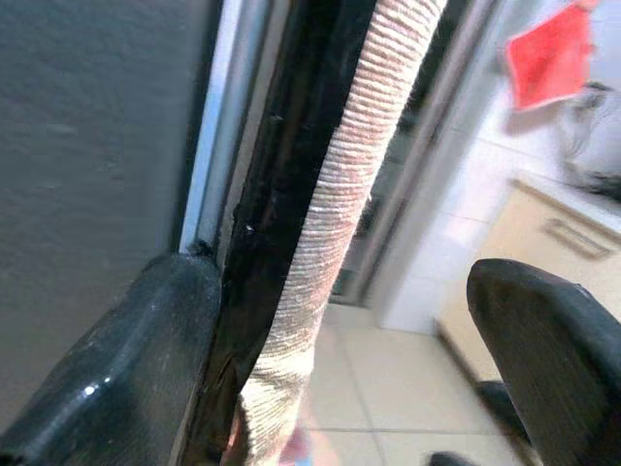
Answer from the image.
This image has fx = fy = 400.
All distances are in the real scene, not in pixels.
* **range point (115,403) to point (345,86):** 6.2 cm
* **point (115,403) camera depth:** 5.6 cm
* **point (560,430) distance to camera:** 6.7 cm
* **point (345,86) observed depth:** 6.9 cm
